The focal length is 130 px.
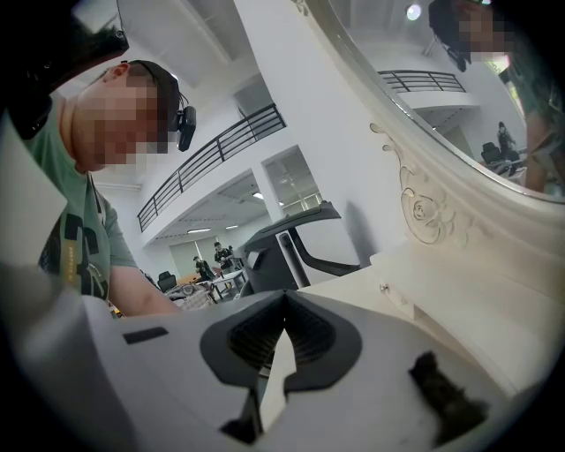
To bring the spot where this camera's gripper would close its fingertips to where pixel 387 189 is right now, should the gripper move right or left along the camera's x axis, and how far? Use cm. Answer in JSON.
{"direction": "right", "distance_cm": 30.7}

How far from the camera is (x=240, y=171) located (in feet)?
8.29

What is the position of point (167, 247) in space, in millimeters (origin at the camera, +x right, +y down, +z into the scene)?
(-4663, 856, 4241)

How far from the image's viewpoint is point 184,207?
2971mm

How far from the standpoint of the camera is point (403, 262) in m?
0.25

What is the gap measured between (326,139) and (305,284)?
82.1 cm

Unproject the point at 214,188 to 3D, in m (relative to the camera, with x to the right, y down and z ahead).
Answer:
(-1.590, -0.835, 2.720)

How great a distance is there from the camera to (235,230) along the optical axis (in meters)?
5.04

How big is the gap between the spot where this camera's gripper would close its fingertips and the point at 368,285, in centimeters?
39.9

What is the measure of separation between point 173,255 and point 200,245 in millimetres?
1177

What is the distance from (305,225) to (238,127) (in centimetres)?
334.1

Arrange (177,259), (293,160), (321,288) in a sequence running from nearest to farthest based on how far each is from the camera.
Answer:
(321,288), (293,160), (177,259)

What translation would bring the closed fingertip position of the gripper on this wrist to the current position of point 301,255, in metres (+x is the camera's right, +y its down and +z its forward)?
(0.087, 0.096, 0.552)

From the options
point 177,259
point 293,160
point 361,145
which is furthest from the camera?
point 177,259

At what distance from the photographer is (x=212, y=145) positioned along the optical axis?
2.85 m

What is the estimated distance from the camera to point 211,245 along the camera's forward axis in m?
5.05

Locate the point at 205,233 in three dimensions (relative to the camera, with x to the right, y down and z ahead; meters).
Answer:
(-3.328, 0.314, 5.067)

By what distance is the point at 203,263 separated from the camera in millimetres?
4379

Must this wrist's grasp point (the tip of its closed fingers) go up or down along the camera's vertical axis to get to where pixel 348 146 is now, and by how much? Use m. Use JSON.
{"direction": "up", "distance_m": 0.372}

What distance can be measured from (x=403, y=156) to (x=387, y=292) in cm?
31.6

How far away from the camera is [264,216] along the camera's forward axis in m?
4.91

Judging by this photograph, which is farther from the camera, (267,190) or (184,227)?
(184,227)

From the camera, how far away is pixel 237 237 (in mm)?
5034

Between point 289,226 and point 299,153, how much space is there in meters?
2.43

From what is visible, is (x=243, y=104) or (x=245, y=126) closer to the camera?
(x=245, y=126)

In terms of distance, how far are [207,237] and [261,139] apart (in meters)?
4.46

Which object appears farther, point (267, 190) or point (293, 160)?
point (293, 160)
